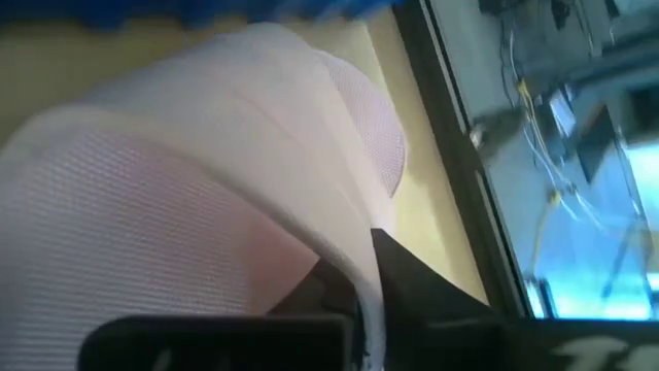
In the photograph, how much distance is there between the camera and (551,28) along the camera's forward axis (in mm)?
2438

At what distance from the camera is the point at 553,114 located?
2.522m

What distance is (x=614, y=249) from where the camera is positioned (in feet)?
10.280

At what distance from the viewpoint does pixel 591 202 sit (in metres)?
2.899

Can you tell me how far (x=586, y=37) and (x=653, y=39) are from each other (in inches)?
13.24

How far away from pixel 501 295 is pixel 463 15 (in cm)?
225.4

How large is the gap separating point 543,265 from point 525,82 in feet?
4.389

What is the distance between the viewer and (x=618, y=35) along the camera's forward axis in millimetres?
2068

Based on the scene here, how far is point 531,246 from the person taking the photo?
220.3cm

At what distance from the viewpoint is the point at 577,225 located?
8.915ft

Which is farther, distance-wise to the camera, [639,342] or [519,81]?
[519,81]

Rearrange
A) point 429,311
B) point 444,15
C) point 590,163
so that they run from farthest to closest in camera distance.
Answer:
1. point 590,163
2. point 444,15
3. point 429,311

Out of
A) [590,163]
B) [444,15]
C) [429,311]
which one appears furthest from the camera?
[590,163]

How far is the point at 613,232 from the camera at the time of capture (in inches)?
124.22

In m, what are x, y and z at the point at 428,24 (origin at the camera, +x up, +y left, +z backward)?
(0.109, -0.069, -0.226)

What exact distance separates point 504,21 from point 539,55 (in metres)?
0.363

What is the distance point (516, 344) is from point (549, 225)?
112.12 inches

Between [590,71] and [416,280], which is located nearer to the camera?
[416,280]

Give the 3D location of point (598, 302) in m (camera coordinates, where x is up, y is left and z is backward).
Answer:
(-0.985, -2.245, -2.731)

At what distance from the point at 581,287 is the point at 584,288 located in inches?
2.11

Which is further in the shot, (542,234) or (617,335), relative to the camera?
(542,234)

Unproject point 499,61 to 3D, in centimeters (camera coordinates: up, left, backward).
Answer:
(84.9, -119.2, -229.2)

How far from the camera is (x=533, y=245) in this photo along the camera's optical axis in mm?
2223
